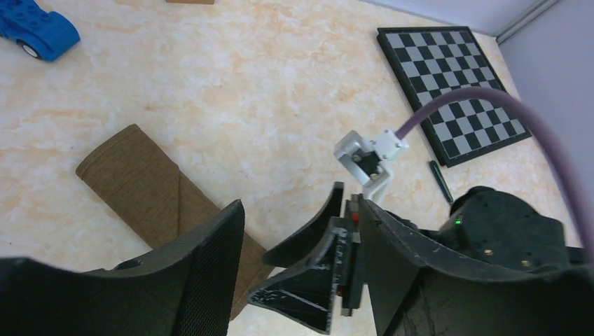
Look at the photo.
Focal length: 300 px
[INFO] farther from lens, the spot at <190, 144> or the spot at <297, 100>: the spot at <297, 100>
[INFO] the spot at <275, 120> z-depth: 0.472 meters
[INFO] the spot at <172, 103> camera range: 0.417 meters
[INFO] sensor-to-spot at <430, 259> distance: 0.076 meters
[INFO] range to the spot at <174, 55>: 0.444 meters
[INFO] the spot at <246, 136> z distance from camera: 0.443 meters
